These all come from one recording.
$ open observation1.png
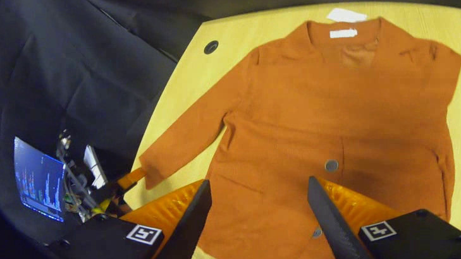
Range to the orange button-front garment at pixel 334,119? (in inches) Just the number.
11.2

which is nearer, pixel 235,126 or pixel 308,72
pixel 308,72

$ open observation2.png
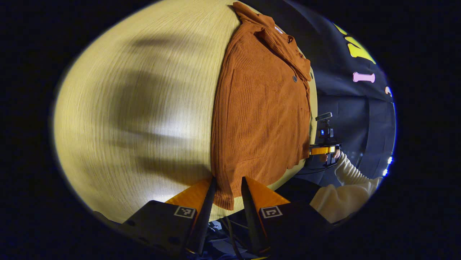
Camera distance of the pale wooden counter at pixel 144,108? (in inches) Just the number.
3.0

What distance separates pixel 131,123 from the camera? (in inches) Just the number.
2.8

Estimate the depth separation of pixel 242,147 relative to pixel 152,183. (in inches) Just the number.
1.9

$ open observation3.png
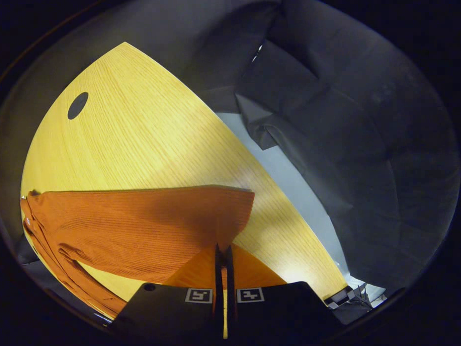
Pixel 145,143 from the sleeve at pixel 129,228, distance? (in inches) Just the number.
4.2

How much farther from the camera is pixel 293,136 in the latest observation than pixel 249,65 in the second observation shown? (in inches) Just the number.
20.8

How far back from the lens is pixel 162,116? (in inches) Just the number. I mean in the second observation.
3.5

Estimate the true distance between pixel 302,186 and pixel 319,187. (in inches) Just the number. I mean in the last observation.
4.8

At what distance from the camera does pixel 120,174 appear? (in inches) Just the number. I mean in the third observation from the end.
47.5

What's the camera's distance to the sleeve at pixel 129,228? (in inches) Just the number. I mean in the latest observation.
5.5

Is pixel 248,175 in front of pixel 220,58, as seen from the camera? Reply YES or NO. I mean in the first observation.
YES

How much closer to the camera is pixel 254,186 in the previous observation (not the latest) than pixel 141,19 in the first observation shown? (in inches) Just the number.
21.1

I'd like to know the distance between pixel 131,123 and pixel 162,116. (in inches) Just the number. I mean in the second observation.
1.2

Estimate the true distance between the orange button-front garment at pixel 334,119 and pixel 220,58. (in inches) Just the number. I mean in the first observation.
14.6

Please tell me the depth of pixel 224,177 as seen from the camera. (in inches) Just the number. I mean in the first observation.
15.5

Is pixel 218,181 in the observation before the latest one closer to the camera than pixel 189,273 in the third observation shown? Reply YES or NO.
NO

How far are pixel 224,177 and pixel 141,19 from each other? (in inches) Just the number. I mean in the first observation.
28.0

